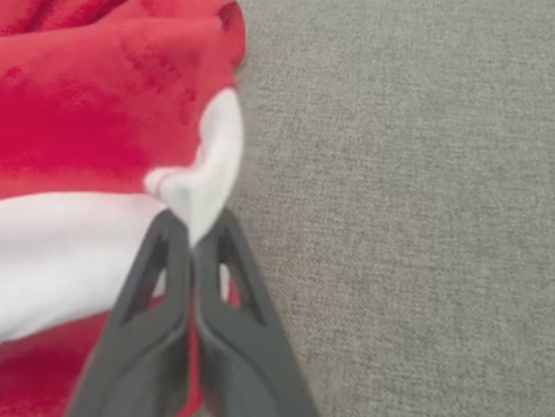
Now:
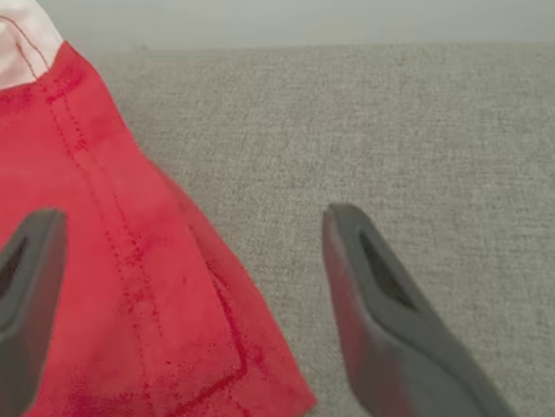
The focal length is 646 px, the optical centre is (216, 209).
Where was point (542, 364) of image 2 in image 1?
[488, 16]
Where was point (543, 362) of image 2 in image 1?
[489, 14]
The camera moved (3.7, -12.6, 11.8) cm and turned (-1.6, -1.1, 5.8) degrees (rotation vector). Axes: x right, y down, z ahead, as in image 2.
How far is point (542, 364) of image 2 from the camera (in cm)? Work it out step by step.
Match in image 1: (488, 16)
Lens distortion: small
Without the rotation = (488, 16) rotated by (1.6, 1.1, -5.8) degrees = (483, -33)
Parallax in y = -33 - 364 = -397 px
Pixels from centre = -33 - 209 = -242 px
Depth = (focal length × move down - pixels from centre × move ahead) / parallax = (646 × (-12.6) - (-242) × 11.8) / (-397) = (-8139.6 - (-2855.6)) / (-397) = -5284 / (-397) = 13.3 cm
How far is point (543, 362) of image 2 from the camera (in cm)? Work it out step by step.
Match in image 1: (489, 14)
Lens distortion: small
Without the rotation = (489, 14) rotated by (1.6, 1.1, -5.8) degrees = (484, -35)
Parallax in y = -35 - 362 = -397 px
Pixels from centre = -35 - 209 = -244 px
Depth = (focal length × move down - pixels from centre × move ahead) / parallax = (646 × (-12.6) - (-244) × 11.8) / (-397) = (-8139.6 - (-2879.2)) / (-397) = -5260.4 / (-397) = 13.3 cm
